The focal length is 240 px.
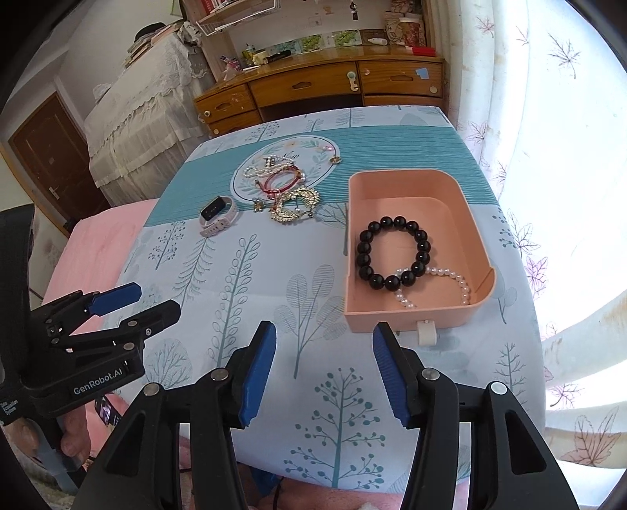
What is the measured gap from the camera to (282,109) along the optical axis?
923mm

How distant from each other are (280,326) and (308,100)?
3.347 feet

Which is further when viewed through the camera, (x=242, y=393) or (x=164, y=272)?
(x=164, y=272)

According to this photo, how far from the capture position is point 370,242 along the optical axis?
0.257 meters

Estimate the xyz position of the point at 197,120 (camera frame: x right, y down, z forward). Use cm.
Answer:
(-72.5, -85.5, 103.7)

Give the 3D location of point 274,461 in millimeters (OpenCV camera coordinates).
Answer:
(-46, 175, 165)

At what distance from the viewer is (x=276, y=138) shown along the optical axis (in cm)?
46.1

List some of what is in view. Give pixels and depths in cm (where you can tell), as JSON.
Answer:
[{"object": "wooden desk", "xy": [325, 86], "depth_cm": 78.6}, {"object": "pale smartwatch", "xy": [217, 215]}, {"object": "black bead bracelet", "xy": [392, 250]}, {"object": "red cord bracelet", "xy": [280, 179]}, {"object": "white pearl bracelet", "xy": [435, 284]}, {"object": "pink tray", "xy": [450, 222], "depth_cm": 25.6}]

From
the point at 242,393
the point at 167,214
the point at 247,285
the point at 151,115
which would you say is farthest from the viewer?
the point at 151,115

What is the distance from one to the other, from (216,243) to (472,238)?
329 mm

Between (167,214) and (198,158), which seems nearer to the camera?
(167,214)

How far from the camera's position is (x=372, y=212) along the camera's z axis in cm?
28.5

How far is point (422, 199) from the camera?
281 millimetres

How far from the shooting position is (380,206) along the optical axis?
28.8 centimetres

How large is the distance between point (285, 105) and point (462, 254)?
1.051m

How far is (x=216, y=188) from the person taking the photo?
40.6 cm

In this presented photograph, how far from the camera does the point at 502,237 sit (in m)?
0.231

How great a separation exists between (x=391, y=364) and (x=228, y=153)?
0.560 metres
